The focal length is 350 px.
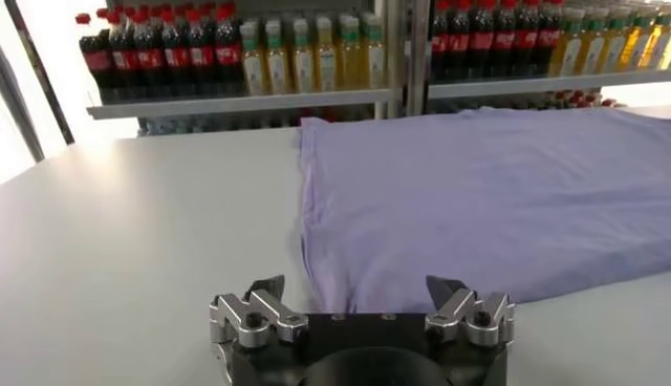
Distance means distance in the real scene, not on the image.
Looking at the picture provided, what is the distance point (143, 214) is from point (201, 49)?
77.3 centimetres

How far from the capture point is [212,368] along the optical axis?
199 millimetres

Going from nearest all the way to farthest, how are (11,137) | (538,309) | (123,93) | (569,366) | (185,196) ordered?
(569,366), (538,309), (185,196), (123,93), (11,137)

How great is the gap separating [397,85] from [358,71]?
0.131 meters

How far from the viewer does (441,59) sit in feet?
3.460

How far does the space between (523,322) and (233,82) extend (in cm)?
100.1

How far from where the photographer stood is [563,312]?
0.234m

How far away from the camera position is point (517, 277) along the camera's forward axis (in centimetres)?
25.9

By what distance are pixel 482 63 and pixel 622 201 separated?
2.839ft

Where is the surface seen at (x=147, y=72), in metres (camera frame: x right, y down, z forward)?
(-0.546, -0.352, 0.974)

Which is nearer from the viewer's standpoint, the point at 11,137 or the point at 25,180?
the point at 25,180

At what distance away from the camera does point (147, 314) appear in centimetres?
23.5

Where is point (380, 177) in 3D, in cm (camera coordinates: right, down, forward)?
(4.8, -2.1, 40.1)

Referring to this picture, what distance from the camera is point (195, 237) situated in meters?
0.311

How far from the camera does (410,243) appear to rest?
301 mm

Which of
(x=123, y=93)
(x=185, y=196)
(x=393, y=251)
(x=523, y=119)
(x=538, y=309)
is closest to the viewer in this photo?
(x=538, y=309)

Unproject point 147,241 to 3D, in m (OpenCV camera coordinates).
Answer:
(-0.171, 0.041, 0.306)

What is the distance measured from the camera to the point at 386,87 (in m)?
1.059

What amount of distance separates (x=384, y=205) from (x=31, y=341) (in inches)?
11.37

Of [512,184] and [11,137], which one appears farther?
[11,137]

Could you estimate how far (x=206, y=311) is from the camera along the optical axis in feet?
0.776

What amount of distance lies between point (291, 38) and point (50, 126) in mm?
1376

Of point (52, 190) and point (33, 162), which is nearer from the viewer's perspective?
point (52, 190)
